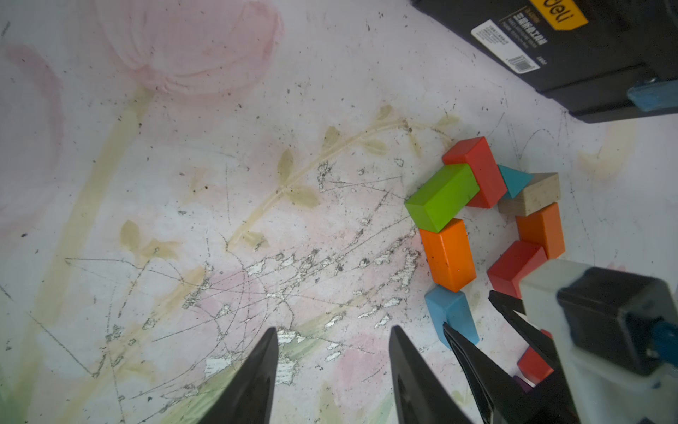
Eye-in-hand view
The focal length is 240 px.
Give the true size of the green brick located at (446, 193) along its longest axis. Report lengths in centimetres. 6.7 centimetres
how far is it the light blue brick located at (448, 304) to the green brick located at (446, 193)
Report lengths in centimetres. 10.2 centimetres
Compute the depth of the teal triangle in camera coordinates. Report lengths in centimetres. 24.0 centimetres
